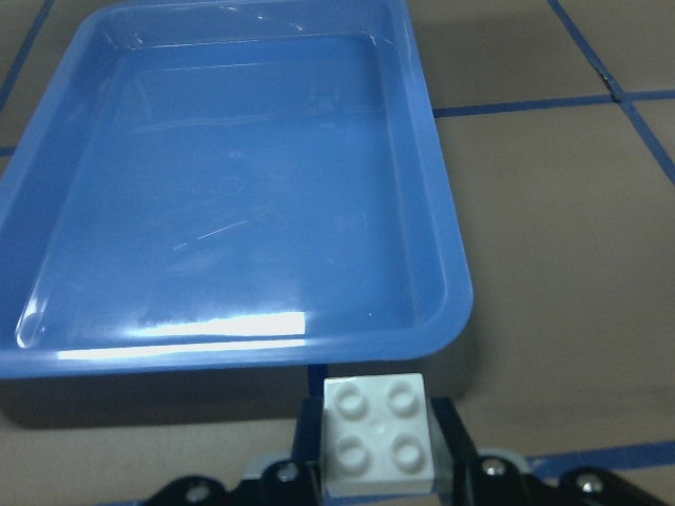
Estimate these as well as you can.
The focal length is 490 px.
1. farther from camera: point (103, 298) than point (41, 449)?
yes
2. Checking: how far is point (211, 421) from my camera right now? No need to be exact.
approx. 234 mm
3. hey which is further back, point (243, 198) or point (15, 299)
point (243, 198)
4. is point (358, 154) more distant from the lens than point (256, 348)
yes
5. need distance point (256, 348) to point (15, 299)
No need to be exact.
approx. 152 mm
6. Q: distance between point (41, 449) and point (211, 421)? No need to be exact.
approx. 80 mm
